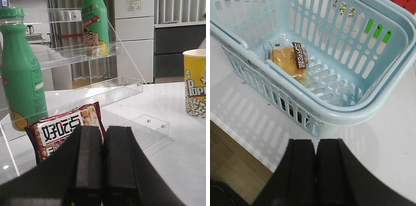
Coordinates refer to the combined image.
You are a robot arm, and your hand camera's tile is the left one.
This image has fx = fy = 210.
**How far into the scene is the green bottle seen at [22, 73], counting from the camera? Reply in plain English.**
The z-distance from the camera to the green bottle seen at [22, 73] is 13.6 inches.

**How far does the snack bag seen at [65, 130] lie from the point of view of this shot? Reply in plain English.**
The camera sees the snack bag seen at [65, 130] at a depth of 14.4 inches.

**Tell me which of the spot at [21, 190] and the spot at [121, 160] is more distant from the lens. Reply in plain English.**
Of the spot at [21, 190] and the spot at [121, 160], the more remote from the camera is the spot at [121, 160].

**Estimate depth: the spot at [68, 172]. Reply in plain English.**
Judging by eye, the spot at [68, 172] is 2.9 inches from the camera.

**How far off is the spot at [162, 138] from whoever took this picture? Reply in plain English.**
The range from the camera to the spot at [162, 138] is 20.4 inches.

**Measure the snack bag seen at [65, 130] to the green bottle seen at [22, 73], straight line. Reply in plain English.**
As the crow flies, the snack bag seen at [65, 130] to the green bottle seen at [22, 73] is 4.7 inches.

